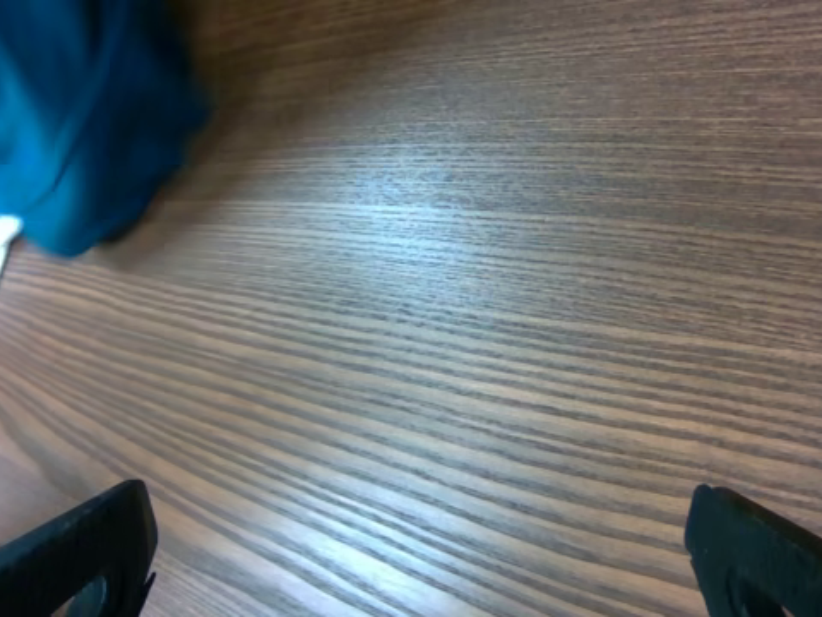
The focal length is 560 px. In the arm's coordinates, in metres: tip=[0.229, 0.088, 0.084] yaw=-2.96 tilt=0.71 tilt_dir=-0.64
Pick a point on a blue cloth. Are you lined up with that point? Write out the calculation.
Blue cloth: at (48, 105)
Spot straight below the gripper: (587, 434)
Error right in the picture ~ -0.234 m
Error up in the picture ~ 0.139 m
Picture right, in the arm's axes = (cos(yaw), sin(yaw)) = (cos(-2.96), sin(-2.96)) = (-0.984, -0.181)
Picture up, in the arm's axes = (-sin(yaw), cos(yaw)) = (0.181, -0.984)
Move = error right * picture right + error up * picture up = -0.234 * (-0.984, -0.181) + 0.139 * (0.181, -0.984) = (0.255, -0.094) m
Target = tip + move = (0.229, 0.088) + (0.255, -0.094) = (0.484, -0.006) m
Distance to move = sqrt(0.255**2 + (-0.094)**2) = 0.272 m
Lined up (within 0.02 m)? 0.272 >= 0.02, so no
